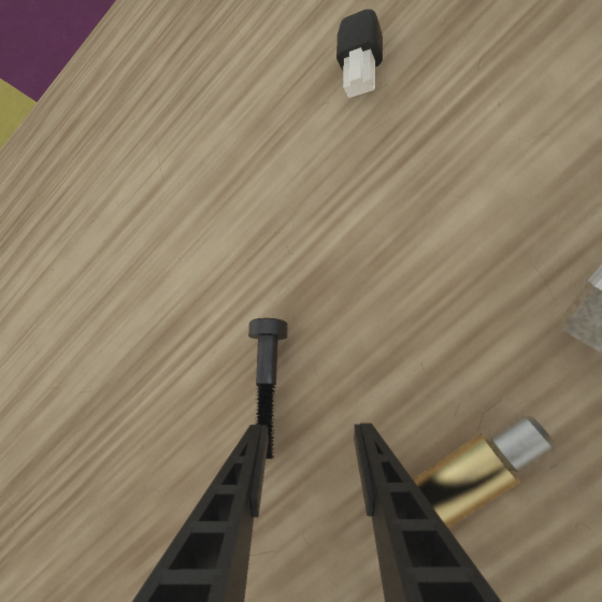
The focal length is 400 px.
The straight-line distance between the spot at pixel column 490, row 249 and the bolt @ column 267, row 369 is 9 cm.
In this image, the spot at pixel column 243, row 199 is behind the bolt @ column 267, row 369 by roughly 4 cm.
The plug @ column 483, row 469 lies at roughly 11 cm from the camera.
The range from the camera to the spot at pixel column 490, row 249 is 14 cm.
Of the two, the spot at pixel column 389, row 301 and the spot at pixel column 261, row 16, the farther is the spot at pixel column 261, row 16.
